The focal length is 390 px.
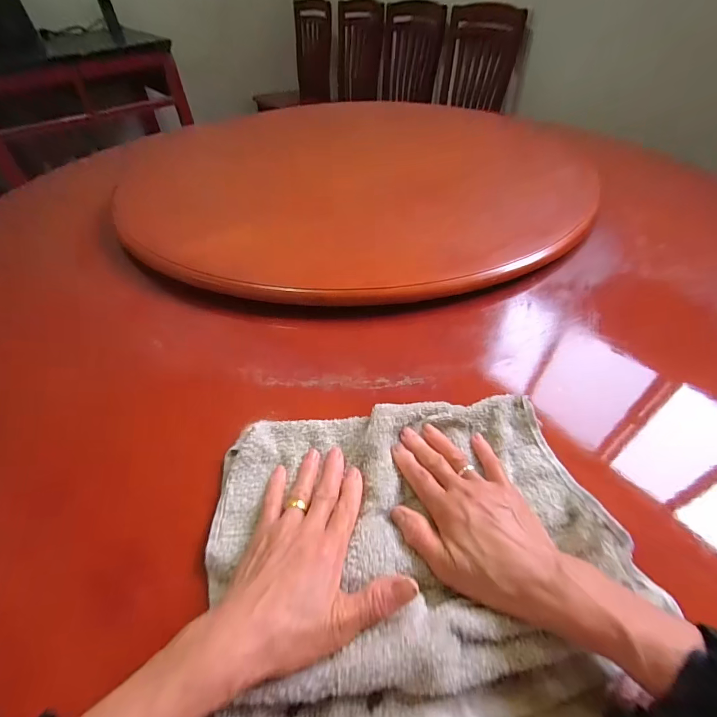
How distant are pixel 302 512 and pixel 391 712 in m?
0.14

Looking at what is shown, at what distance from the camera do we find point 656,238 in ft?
2.07

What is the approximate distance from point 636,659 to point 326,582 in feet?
0.60

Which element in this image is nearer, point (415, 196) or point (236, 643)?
point (236, 643)

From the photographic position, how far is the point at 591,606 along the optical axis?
0.23 m

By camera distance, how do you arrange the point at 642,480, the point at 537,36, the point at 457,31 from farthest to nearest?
the point at 642,480 → the point at 457,31 → the point at 537,36

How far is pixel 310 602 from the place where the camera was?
0.835 ft

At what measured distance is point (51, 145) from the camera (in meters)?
1.80

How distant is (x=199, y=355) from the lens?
19.19 inches

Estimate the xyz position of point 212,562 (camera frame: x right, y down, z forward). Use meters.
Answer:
(-0.115, 0.160, 0.305)

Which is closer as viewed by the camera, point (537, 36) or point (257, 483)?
point (257, 483)

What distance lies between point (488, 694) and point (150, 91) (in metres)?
2.94

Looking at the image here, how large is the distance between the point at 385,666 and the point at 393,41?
269.8cm

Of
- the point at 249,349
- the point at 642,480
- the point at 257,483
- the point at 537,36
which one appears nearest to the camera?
the point at 257,483

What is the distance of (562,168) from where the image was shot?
0.82m

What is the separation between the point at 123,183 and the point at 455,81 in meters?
1.86

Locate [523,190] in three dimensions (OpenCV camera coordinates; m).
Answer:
(0.317, -0.322, 0.743)

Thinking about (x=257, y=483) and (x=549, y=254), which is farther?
(x=549, y=254)

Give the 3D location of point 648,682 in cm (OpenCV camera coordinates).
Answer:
(15.6, 17.5, 20.9)

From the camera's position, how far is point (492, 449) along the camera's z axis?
364 millimetres

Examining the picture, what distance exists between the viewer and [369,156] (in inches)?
36.45

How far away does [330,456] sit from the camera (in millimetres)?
367

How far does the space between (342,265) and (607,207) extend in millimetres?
506
